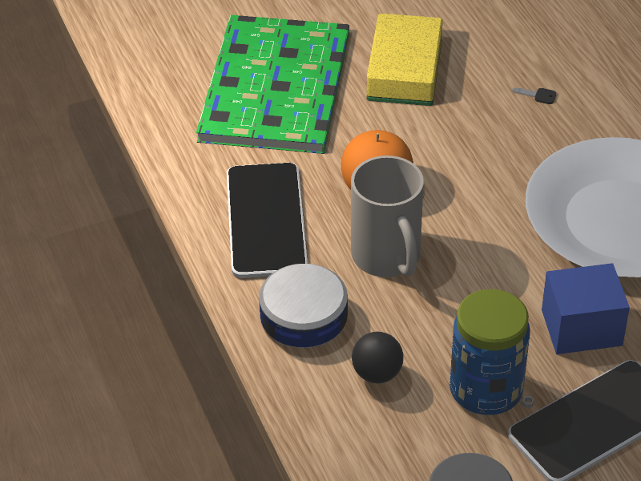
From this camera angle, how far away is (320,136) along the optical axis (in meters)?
1.770

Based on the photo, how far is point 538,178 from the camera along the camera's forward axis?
171.0cm

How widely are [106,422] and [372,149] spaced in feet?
3.189

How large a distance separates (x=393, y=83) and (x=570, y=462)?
514 millimetres

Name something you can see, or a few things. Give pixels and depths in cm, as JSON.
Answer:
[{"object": "phone", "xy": [265, 219], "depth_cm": 169.5}, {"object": "sponge", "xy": [405, 59], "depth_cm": 182.4}]

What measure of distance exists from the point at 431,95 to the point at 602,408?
1.473 ft

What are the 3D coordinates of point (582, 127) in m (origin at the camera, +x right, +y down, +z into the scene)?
(0.284, -0.122, 1.796)

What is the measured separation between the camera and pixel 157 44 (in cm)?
190.4

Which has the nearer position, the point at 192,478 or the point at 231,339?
the point at 231,339

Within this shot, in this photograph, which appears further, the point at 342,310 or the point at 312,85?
the point at 312,85

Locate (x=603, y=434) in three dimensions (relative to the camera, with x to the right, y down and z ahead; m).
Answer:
(0.256, 0.176, 1.499)

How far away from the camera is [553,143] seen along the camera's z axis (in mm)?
1780

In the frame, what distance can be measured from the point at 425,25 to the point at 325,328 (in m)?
0.454

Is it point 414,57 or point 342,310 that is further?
point 414,57

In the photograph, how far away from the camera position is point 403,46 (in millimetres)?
1840

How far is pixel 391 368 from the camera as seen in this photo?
1.526 metres

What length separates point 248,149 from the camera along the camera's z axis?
1.779m

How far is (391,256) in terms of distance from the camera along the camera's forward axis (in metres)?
1.626
